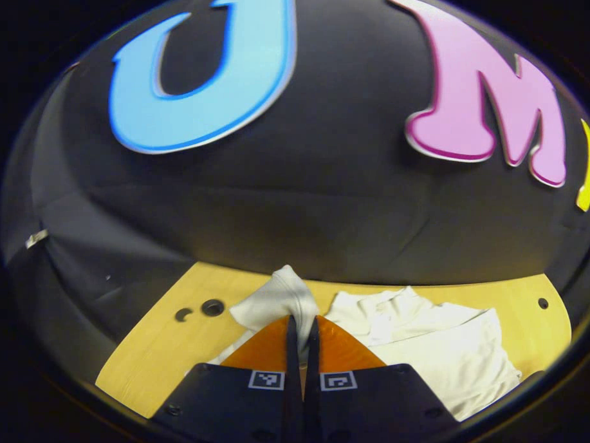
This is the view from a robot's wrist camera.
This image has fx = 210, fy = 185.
Estimate depth: the table at (165,351). About 243 mm.
Can you measure the garment at (442,337) to the sleeve at (280,301)? About 315 mm.
Which one is more distant from the lens: the garment at (442,337) or the sleeve at (280,301)? The garment.
